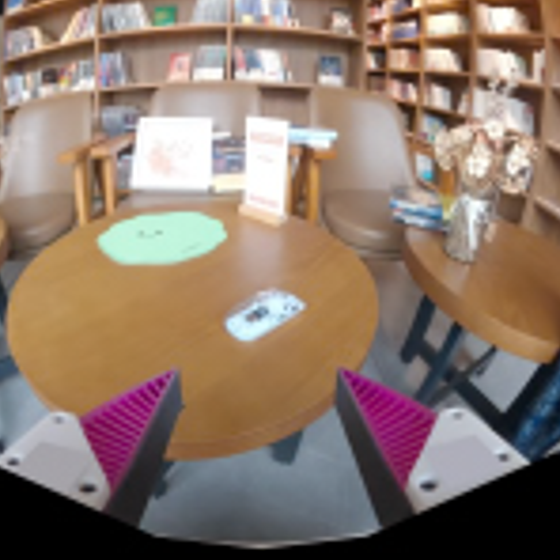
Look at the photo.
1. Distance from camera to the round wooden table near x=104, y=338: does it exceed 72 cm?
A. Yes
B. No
B. No
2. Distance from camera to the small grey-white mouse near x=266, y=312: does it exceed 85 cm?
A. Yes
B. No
B. No
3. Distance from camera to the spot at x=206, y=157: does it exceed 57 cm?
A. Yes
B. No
A. Yes
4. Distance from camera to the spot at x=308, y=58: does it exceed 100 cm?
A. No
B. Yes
B. Yes
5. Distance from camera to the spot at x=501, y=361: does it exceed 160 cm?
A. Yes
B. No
B. No
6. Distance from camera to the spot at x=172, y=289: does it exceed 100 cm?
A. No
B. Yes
A. No
